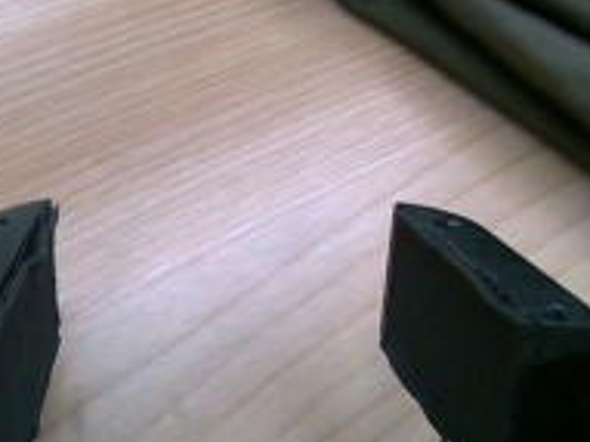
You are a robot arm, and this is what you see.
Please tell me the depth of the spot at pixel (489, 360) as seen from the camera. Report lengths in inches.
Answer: Roughly 3.1 inches.
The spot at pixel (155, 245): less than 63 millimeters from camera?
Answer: Nope.
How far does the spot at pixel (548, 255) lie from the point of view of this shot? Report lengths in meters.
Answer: Roughly 0.152 meters.
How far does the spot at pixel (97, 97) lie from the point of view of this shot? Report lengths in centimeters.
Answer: Roughly 13.9 centimeters.
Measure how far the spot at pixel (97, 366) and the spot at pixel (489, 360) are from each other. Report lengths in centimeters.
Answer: Roughly 6.6 centimeters.
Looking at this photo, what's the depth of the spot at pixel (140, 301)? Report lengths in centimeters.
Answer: Roughly 12.1 centimeters.
